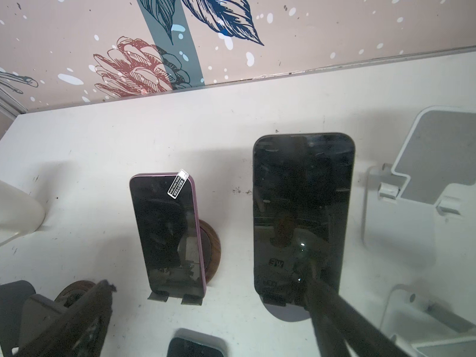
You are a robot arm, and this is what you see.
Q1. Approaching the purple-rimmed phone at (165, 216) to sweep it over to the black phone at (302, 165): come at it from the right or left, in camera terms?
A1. Left.

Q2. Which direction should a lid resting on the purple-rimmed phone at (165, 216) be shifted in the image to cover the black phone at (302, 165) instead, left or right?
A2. Right.

